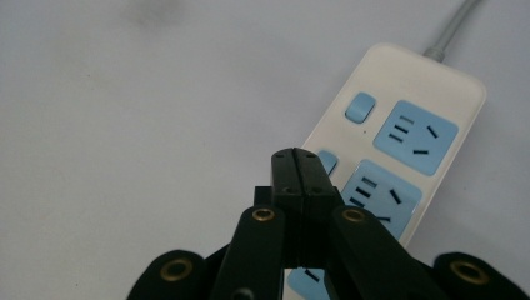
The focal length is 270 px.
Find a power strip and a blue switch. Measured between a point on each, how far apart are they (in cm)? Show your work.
Power strip: pixel (386, 136), depth ≈ 14.5 cm
Blue switch: pixel (363, 103), depth ≈ 15.2 cm
Difference across the image ≈ 2.2 cm
Depth difference = 15.2 - 14.5 = 0.7 cm
Total distance = √(difference across the image² + depth difference²) = √(2.2² + 0.7²) = 2.3 cm
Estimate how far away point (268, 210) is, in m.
0.07
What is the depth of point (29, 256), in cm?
18.4
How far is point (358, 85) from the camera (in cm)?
15.8
